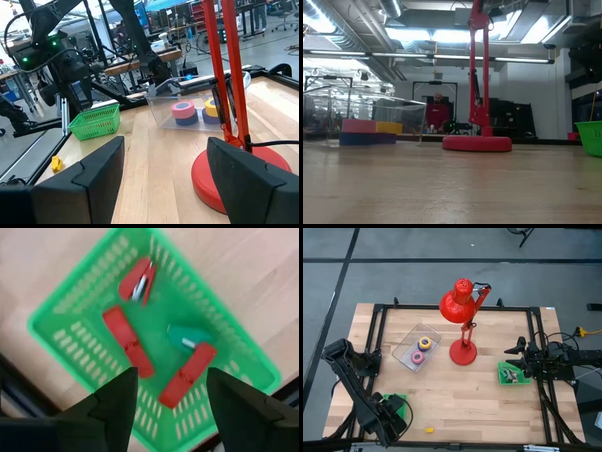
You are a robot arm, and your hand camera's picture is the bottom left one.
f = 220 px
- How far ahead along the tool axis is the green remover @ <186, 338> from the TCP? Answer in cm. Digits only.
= 8.3
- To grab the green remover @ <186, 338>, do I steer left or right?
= right
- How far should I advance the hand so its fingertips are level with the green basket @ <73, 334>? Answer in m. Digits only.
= 0.081
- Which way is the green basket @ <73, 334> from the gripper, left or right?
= left
